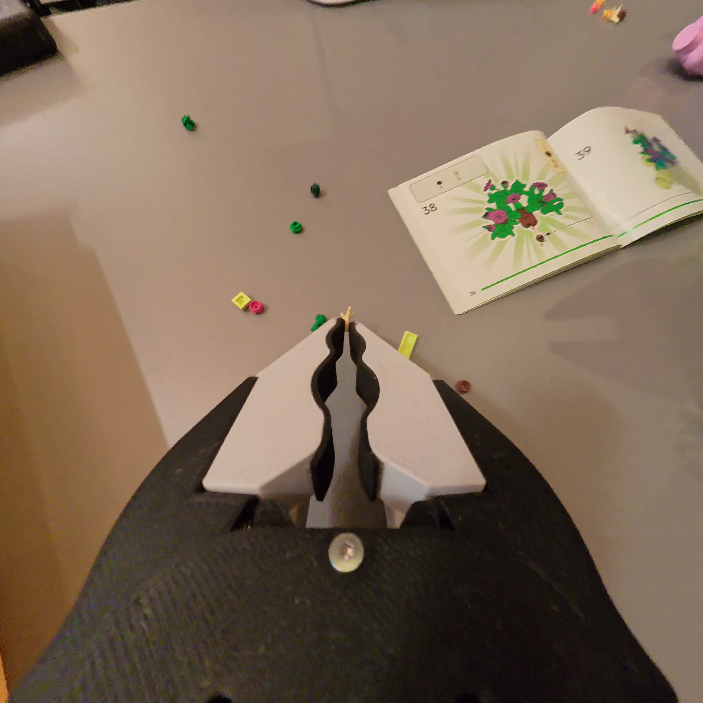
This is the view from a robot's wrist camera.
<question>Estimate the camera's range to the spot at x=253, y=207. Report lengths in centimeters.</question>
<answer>19.7</answer>
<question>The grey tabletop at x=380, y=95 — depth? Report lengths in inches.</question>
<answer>9.4</answer>
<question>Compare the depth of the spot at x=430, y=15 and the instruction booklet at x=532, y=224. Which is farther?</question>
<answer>spot at x=430, y=15</answer>
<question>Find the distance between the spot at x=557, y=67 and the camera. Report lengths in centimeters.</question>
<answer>26.9</answer>
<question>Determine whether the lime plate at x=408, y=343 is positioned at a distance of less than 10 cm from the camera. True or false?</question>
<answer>False.</answer>
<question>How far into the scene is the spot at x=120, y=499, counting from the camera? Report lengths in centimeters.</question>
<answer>14.2</answer>
